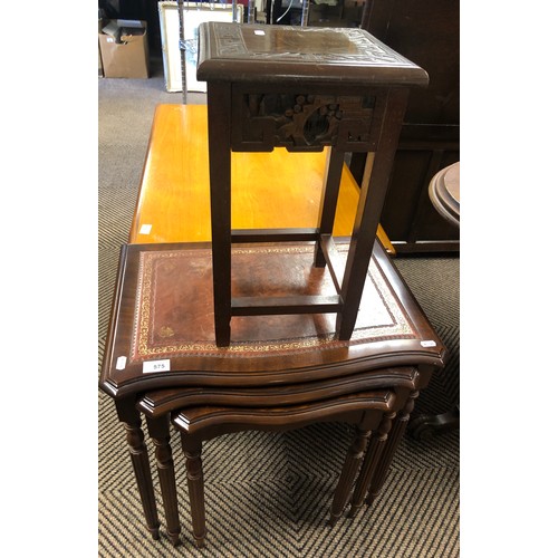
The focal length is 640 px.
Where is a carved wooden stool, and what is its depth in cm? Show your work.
Location: (300, 118)
Edge pixels: (294, 313), (307, 29)
Span in pixels = √((307 - 294)² + (313 - 29)²) = 284 px
True span ≈ 41.6 cm
Depth = focal length · true span / span in pixels = 640 · 41.6 / 284 = 93.7 cm
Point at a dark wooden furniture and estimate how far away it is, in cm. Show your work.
Location: (257, 347)
Edge pixels: (106, 357), (434, 334)
Span in pixels = √((434 - 106)² + (357 - 334)²) = 329 px
True span ≈ 59.1 cm
Depth = focal length · true span / span in pixels = 640 · 59.1 / 329 = 115.0 cm
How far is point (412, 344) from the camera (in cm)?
117.1
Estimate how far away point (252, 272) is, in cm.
128.4
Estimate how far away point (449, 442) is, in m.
1.69
